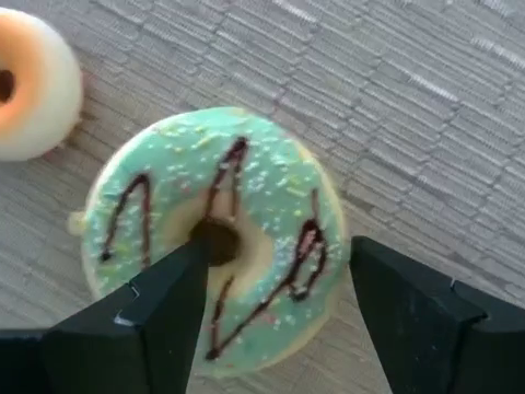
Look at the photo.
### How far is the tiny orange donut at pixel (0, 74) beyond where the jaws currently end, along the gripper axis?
approximately 26 millimeters

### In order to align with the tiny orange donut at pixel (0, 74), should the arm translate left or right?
left

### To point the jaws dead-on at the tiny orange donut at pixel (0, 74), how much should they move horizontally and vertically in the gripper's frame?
left 93 millimeters, up 52 millimeters

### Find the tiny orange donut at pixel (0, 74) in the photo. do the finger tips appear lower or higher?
lower

